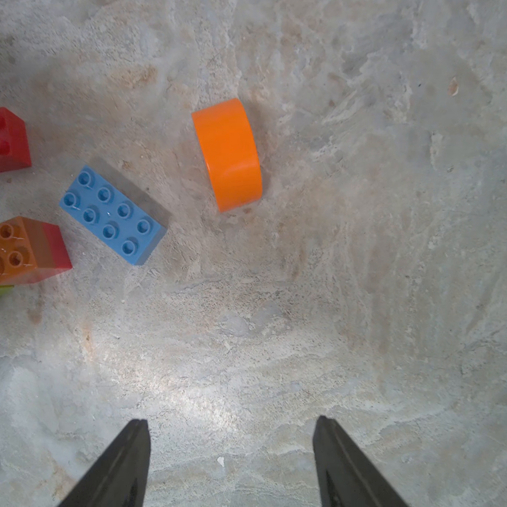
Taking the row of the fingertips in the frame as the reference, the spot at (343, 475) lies below it.
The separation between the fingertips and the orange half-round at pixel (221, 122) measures 6.0 inches.
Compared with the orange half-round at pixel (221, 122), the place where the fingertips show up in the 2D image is lower.
